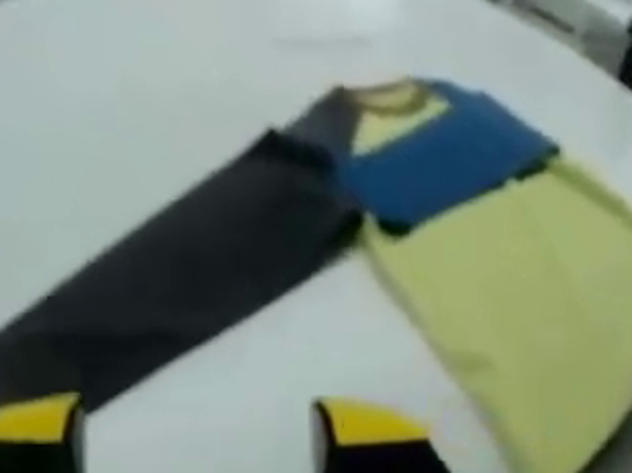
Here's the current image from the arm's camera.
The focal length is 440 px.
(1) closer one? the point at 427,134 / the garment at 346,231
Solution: The garment at 346,231
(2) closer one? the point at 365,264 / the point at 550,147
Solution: The point at 365,264
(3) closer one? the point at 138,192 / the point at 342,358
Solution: The point at 342,358
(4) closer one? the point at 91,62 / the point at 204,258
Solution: The point at 204,258
